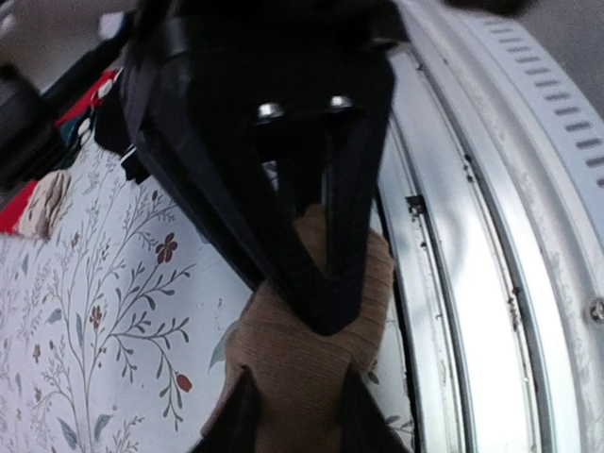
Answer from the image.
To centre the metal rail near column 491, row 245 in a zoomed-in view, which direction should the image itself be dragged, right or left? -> left
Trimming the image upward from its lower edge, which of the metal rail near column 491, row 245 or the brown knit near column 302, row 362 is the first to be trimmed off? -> the brown knit
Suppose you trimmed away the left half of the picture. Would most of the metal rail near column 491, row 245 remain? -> yes
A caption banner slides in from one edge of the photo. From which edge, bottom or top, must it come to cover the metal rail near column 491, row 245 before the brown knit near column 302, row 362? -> top
